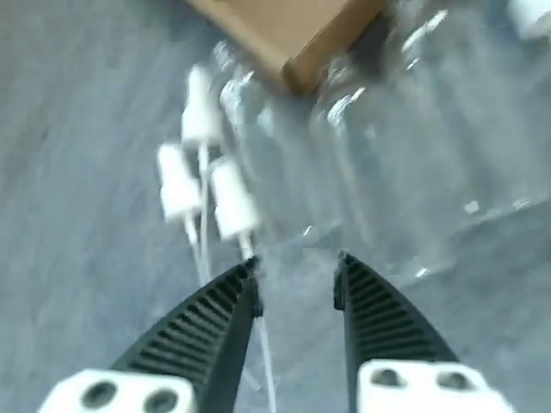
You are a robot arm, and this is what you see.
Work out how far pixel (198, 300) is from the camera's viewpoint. 108 mm
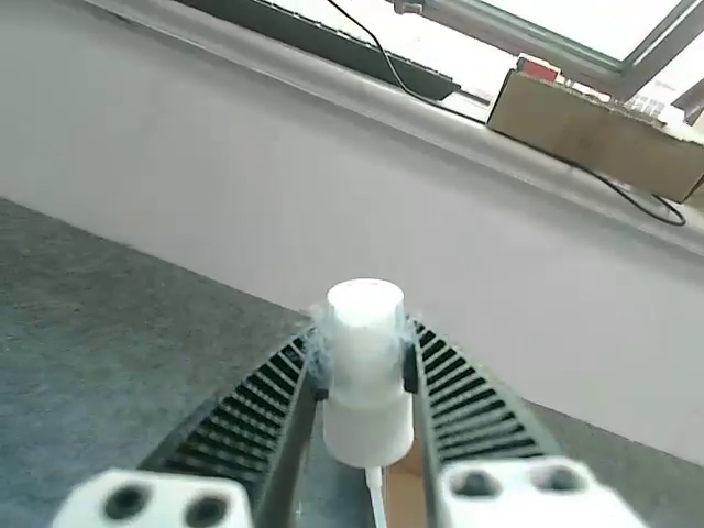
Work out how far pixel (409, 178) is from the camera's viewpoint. 555 mm
